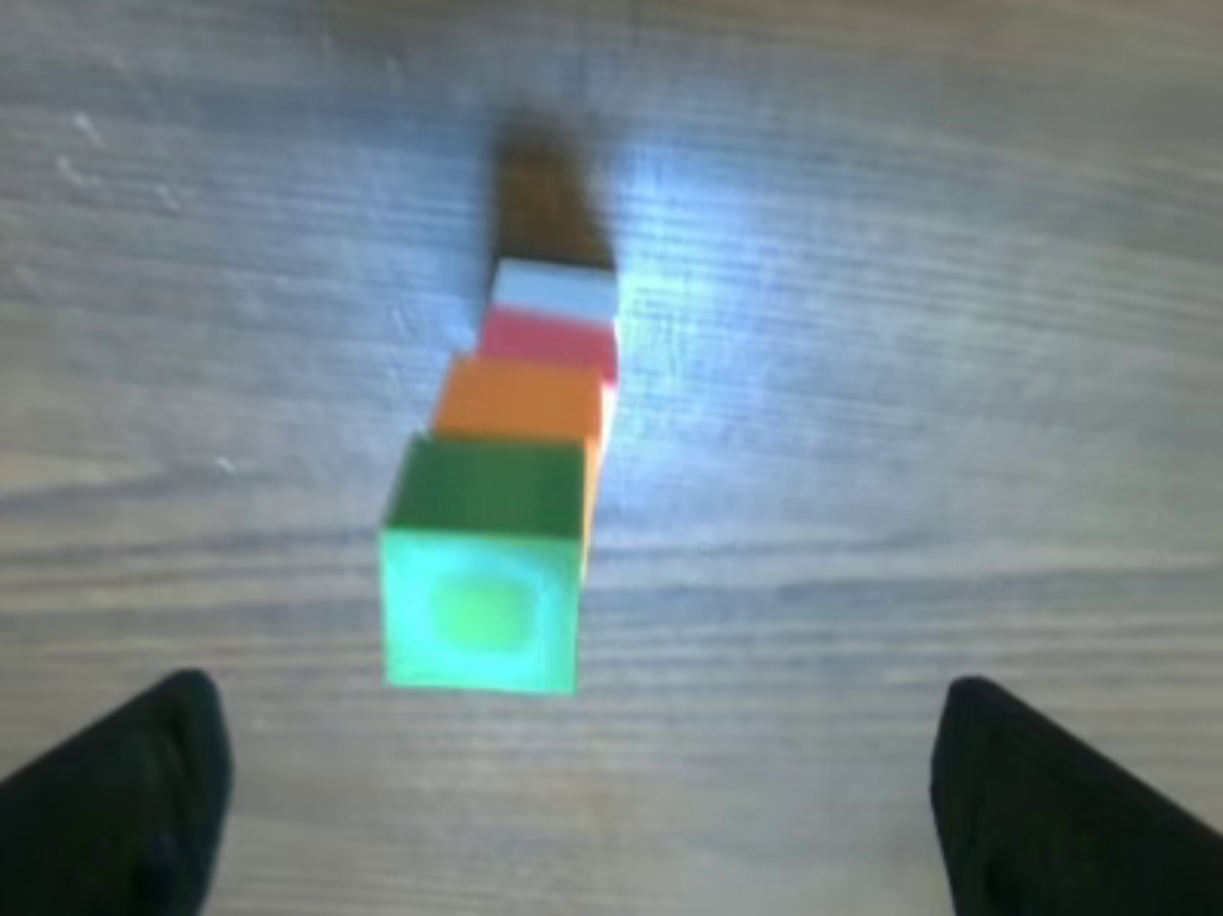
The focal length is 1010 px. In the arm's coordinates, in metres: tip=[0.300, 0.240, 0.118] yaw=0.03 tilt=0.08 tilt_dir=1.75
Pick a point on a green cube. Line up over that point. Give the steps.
Green cube: pixel (483, 517)
Where the gripper would land: (591, 499)
Error right in the picture ≈ -0.014 m
Error up in the picture ≈ -0.001 m
Picture right, in the arm's axes = (cos(yaw), sin(yaw)) = (cos(0.03), sin(0.03)) = (1.000, 0.030)
Picture up, in the arm's axes = (-sin(yaw), cos(yaw)) = (-0.030, 1.000)
Move = error right × picture right + error up × picture up = -0.014 × (1.000, 0.030) + (-0.001) × (-0.030, 1.000) = (-0.014, -0.001) m
Goal = tip + move = (0.300, 0.240) + (-0.014, -0.001) = (0.286, 0.239) m
Length of the move = √((-0.014)² + (-0.001)²) = 0.014 m
Already lined up (within 0.02 m)? 0.014 < 0.02, so yes
